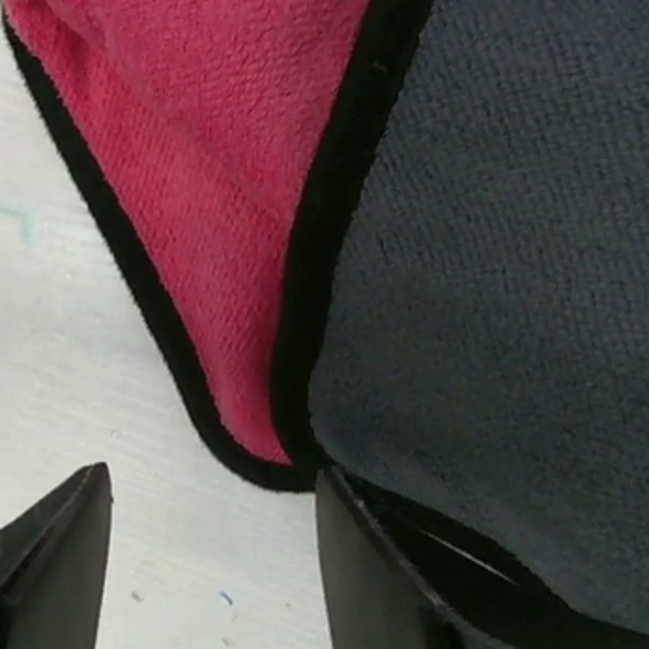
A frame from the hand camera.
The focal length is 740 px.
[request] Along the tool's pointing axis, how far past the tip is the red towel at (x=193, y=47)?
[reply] about 0.059 metres
